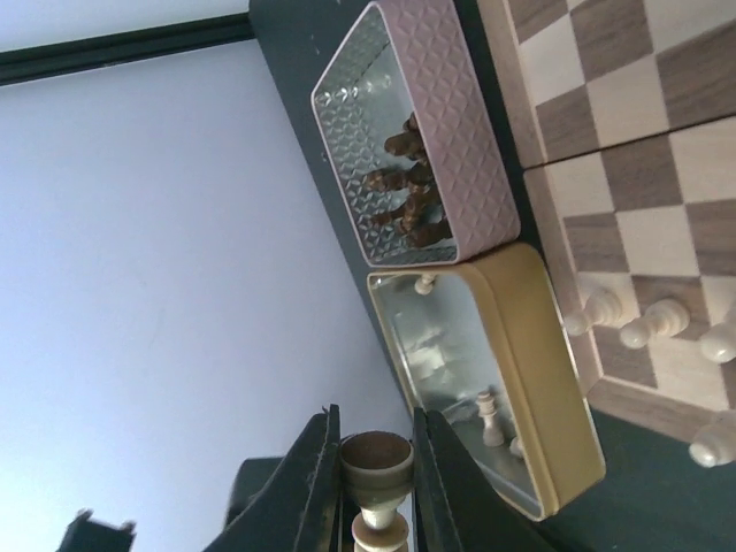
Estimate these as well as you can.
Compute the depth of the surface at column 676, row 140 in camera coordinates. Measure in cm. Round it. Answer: 17 cm
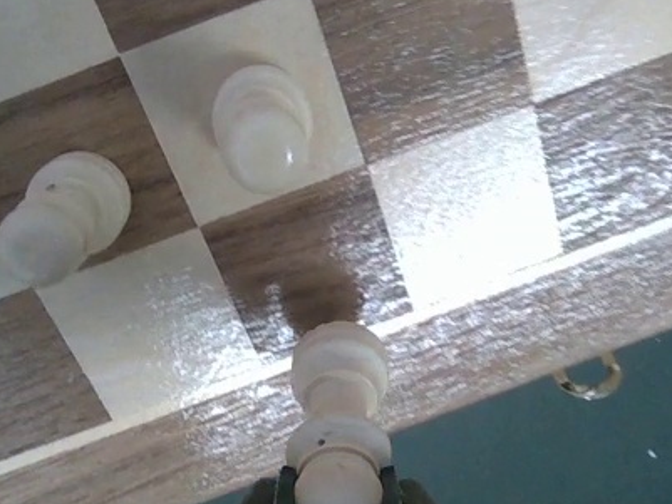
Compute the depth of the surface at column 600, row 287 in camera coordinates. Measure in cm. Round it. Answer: 13 cm
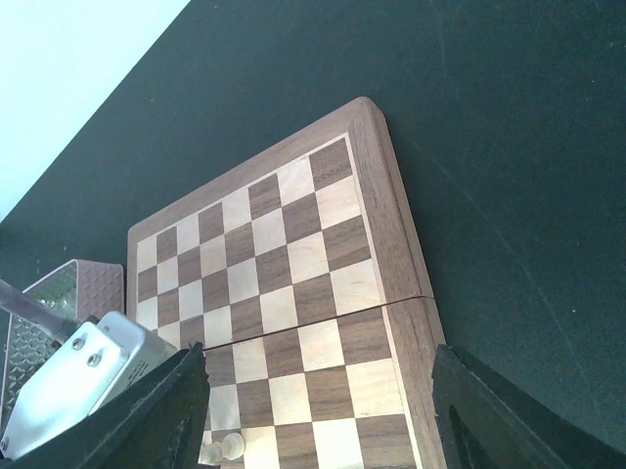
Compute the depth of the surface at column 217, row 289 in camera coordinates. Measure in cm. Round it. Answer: 30 cm
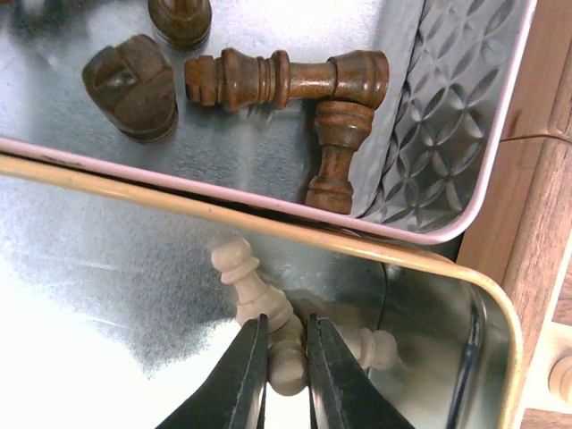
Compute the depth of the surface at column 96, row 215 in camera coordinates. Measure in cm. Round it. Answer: 10 cm
